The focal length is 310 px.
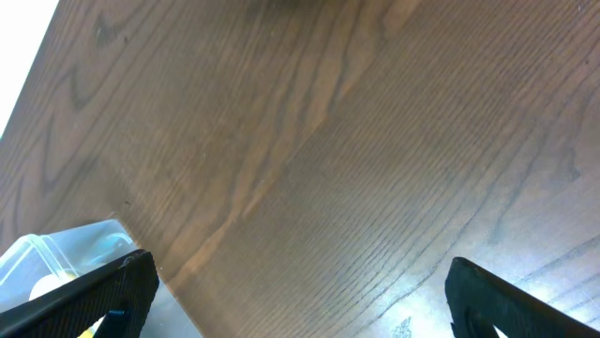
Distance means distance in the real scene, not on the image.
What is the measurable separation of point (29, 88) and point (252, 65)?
32.7 centimetres

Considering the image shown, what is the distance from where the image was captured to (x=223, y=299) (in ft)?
1.13

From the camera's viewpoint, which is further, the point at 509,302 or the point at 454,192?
the point at 454,192

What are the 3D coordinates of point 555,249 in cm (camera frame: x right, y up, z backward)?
(20.4, -6.4, -23.8)

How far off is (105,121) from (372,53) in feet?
1.04

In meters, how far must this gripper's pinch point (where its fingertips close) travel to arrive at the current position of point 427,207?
0.20

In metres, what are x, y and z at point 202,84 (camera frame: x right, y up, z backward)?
(-0.100, 0.087, -0.318)

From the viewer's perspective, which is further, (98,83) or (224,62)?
(98,83)

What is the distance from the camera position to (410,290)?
27.8 cm

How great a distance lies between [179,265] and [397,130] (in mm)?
285

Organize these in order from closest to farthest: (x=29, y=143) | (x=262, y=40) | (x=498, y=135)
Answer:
(x=498, y=135)
(x=262, y=40)
(x=29, y=143)

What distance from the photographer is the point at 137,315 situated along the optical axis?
0.09m

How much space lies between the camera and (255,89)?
30.0 cm

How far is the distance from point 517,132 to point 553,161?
0.03m

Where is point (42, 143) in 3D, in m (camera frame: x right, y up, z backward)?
(-0.342, 0.033, -0.405)

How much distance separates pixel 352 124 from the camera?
27.5 cm

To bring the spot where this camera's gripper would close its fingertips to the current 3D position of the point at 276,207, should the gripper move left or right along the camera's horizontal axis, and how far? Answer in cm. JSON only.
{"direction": "left", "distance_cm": 2.1}

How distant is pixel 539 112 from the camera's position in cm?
23.0

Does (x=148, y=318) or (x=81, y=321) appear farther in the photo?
(x=148, y=318)

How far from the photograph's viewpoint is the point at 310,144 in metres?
0.29

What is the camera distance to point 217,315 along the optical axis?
13.79 inches

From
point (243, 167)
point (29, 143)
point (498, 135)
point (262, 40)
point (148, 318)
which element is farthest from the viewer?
point (29, 143)

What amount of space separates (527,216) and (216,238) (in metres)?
0.29

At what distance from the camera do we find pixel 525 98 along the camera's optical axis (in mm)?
232

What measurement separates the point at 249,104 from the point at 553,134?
25.7 centimetres

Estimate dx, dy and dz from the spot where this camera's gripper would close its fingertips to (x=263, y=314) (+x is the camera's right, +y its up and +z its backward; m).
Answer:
(-0.036, -0.125, -0.236)

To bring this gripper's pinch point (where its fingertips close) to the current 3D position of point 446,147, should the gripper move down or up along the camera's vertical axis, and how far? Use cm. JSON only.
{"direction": "up", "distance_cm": 5.1}
